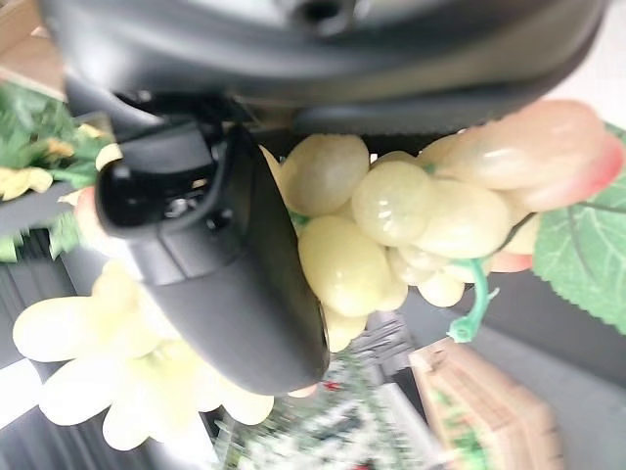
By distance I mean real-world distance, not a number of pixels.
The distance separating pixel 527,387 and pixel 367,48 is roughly 84.0 cm.
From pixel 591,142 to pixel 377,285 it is 6.0 cm.
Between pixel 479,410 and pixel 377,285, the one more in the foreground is pixel 377,285.
